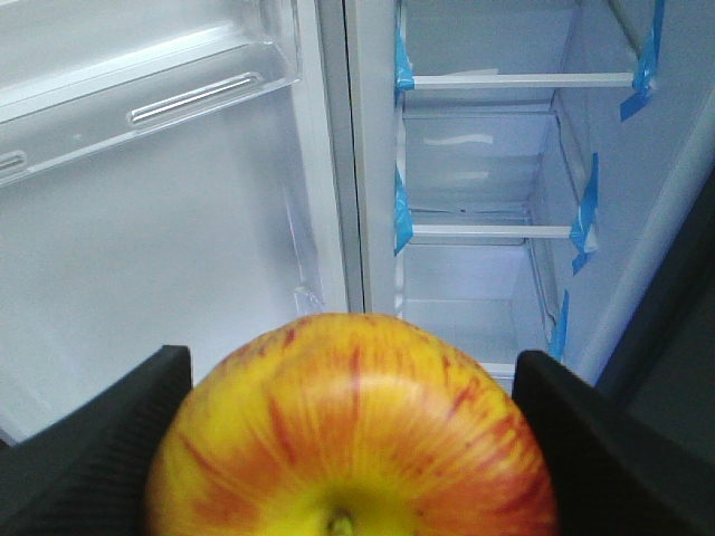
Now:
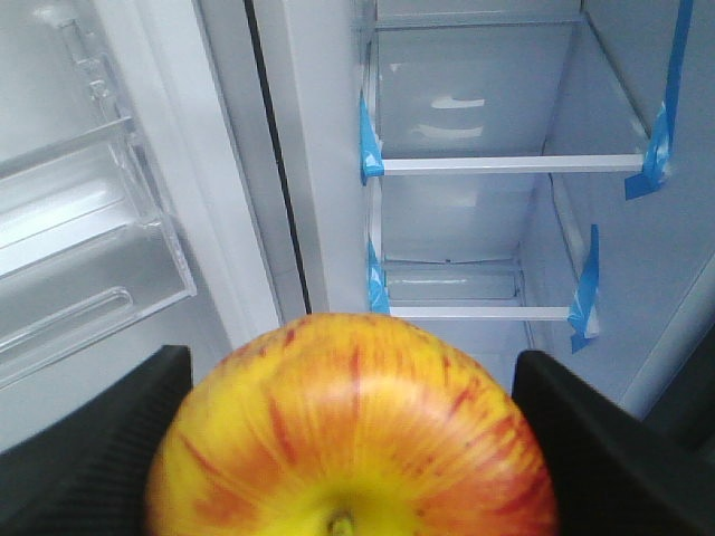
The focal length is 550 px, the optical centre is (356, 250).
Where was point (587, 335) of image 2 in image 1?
[586, 250]
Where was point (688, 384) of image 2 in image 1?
[669, 270]
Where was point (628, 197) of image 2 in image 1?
[623, 118]
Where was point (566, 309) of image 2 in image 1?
[569, 228]
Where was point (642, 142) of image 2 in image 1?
[633, 63]
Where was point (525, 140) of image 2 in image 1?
[536, 90]
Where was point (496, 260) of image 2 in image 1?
[508, 210]
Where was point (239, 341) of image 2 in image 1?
[309, 170]
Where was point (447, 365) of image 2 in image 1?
on the gripper
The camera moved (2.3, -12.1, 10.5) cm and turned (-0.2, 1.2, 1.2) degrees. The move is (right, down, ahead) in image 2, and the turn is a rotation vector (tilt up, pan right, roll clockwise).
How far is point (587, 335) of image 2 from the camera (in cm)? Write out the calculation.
Match in image 1: (586, 250)
Lens distortion: small
Corrected for the turn = (586, 250) rotated by (0.2, -1.2, -1.2) degrees = (573, 243)
Disparity in y = 243 - 335 = -92 px
Pixels from centre = 243 - 250 = -7 px
Depth = (focal length × move down - pixels from centre × move ahead) / disparity = (550 × (-12.1) - (-7) × 10.5) / (-92) = (-6655 - (-73.5)) / (-92) = -6581.5 / (-92) = 71.5 cm
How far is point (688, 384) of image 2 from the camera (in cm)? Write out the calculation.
Match in image 1: (669, 270)
Lens distortion: small
Corrected for the turn = (669, 270) rotated by (0.2, -1.2, -1.2) degrees = (654, 261)
Disparity in y = 261 - 384 = -123 px
Pixels from centre = 261 - 250 = 11 px
Depth = (focal length × move down - pixels from centre × move ahead) / disparity = (550 × (-12.1) - 11 × 10.5) / (-123) = (-6655 - 115.5) / (-123) = -6770.5 / (-123) = 55.0 cm
